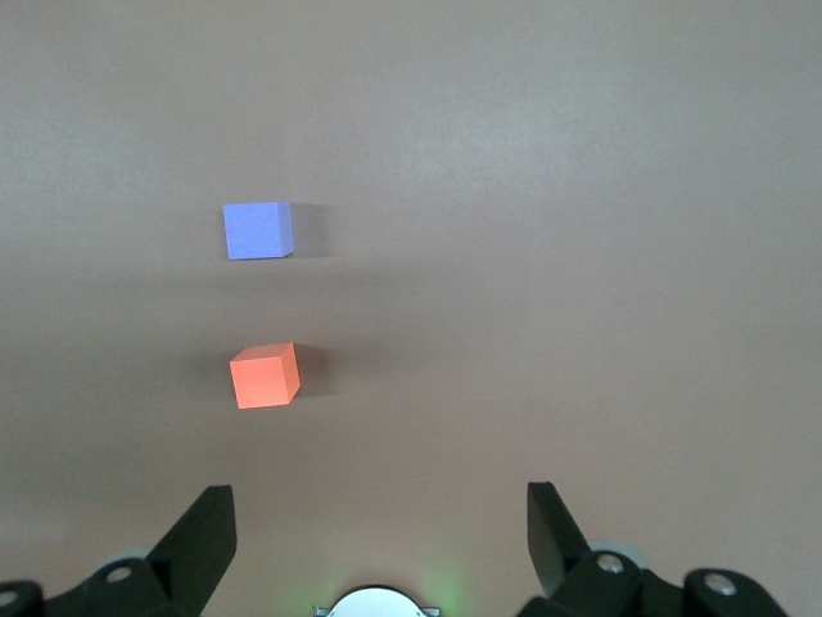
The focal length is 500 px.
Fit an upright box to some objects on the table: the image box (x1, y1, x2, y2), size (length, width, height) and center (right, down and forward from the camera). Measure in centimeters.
1. orange cube: [230, 343, 301, 409], [7.0, 6.6, 6.3], [-17.6, 7.8, 62.2] cm

